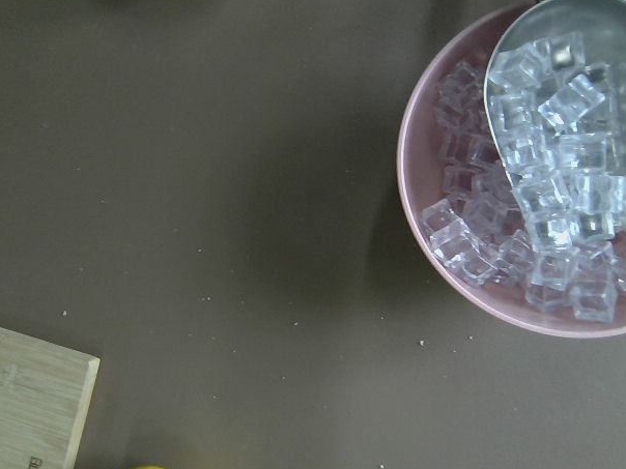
The spot at <77, 303> is at a depth of 40.0 centimetres.
The distance from the camera to the spot at <321, 49> is 39.3 centimetres.
From the spot at <218, 119> to the spot at <609, 152> it is 28.3 centimetres.
